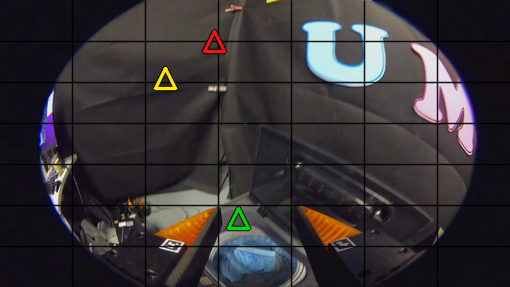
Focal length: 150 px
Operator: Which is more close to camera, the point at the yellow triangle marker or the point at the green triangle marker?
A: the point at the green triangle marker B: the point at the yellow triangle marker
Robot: A
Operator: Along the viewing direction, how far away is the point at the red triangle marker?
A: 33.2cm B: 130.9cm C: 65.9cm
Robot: C
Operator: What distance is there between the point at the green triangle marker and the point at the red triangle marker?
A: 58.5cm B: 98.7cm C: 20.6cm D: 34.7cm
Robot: B
